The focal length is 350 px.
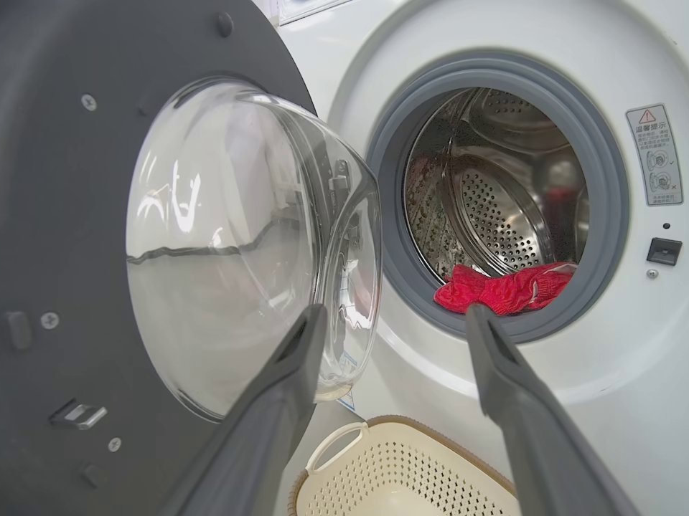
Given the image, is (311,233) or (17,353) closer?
(17,353)

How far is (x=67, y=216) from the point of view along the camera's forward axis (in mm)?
176

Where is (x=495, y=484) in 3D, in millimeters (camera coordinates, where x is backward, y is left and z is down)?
(-436, -196, 297)

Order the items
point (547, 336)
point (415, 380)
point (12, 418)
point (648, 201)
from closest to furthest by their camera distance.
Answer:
point (12, 418) < point (648, 201) < point (547, 336) < point (415, 380)

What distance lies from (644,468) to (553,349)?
0.464 feet

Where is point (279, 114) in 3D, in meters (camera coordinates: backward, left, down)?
(-0.286, 0.052, -0.115)

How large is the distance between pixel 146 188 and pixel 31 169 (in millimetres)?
57

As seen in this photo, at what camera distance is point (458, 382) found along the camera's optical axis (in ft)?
1.580

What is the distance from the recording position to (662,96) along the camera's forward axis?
0.236m

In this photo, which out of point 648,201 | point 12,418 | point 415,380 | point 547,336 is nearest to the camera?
point 12,418

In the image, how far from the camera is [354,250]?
34.8cm

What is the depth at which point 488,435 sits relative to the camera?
1.499ft

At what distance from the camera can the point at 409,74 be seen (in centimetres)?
39.2

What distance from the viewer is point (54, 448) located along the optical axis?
0.160 m

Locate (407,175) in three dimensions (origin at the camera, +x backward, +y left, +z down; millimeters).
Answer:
(-532, -96, -127)

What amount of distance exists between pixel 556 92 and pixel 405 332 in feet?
1.239

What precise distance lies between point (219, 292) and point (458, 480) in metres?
0.456

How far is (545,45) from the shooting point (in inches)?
11.14

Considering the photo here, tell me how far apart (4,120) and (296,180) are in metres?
0.177

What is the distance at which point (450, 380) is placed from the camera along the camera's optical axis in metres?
0.489

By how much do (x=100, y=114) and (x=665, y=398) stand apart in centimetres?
47.5

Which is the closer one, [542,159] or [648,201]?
[648,201]

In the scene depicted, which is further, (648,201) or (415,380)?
(415,380)
